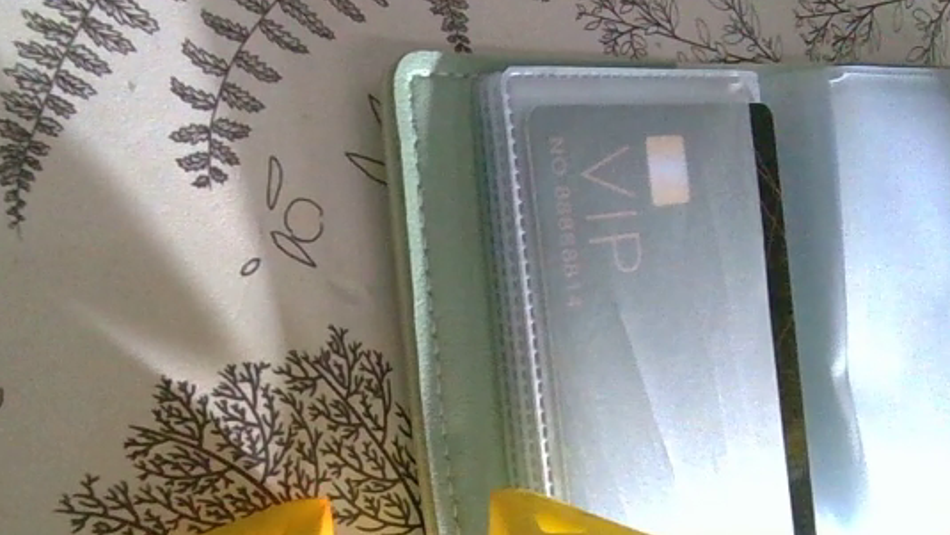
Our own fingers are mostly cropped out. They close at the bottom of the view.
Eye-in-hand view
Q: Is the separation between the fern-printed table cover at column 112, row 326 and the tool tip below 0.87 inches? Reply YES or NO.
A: NO.
